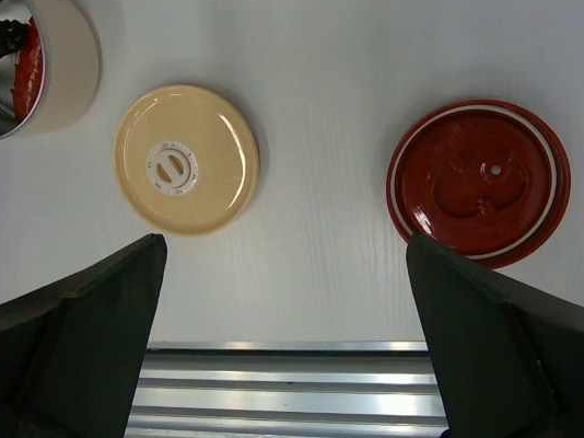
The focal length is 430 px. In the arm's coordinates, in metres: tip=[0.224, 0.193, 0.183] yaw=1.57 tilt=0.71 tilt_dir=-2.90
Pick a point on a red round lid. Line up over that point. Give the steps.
Red round lid: at (478, 174)
Where the gripper would land: (335, 173)
Gap right in the image ≈ 0.098 m
Gap up in the image ≈ 0.002 m
Image right, in the arm's axes = (cos(yaw), sin(yaw)) = (cos(1.57), sin(1.57)) = (0.001, 1.000)
Image up, in the arm's axes = (-sin(yaw), cos(yaw)) = (-1.000, 0.001)
Move = gap right × image right + gap up × image up = 0.098 × (0.001, 1.000) + 0.002 × (-1.000, 0.001) = (-0.002, 0.098) m
New position = tip + move = (0.224, 0.193) + (-0.002, 0.098) = (0.222, 0.291) m
Length of the move = √((-0.002)² + 0.098²) = 0.098 m
Already lined up (within 0.02 m)? 0.098 ≥ 0.02, so no
